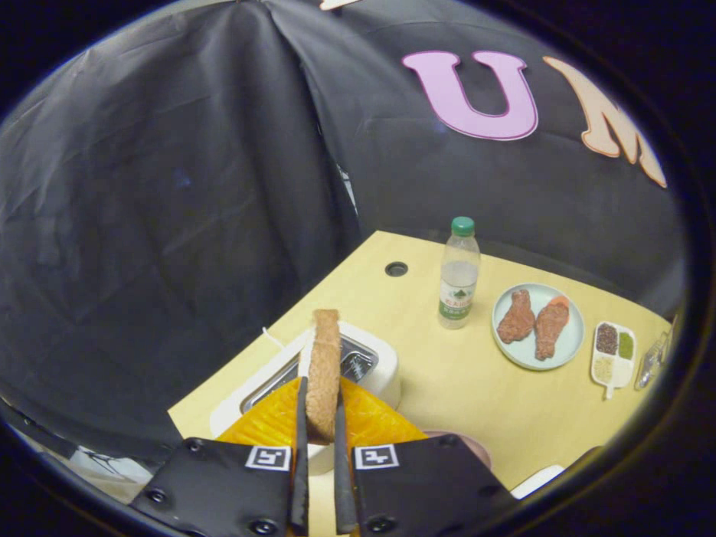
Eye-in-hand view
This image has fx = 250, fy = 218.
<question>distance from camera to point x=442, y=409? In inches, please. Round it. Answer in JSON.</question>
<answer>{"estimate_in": 12}</answer>
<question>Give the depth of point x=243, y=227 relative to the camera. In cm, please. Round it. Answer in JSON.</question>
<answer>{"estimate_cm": 60}</answer>
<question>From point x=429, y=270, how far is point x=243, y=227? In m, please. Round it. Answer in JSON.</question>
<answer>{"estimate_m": 0.48}</answer>
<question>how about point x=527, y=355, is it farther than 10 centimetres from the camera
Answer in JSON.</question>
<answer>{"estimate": true}</answer>
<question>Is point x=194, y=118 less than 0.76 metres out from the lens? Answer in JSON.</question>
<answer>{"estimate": true}</answer>
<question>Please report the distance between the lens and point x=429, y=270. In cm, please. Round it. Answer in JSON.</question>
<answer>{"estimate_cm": 58}</answer>
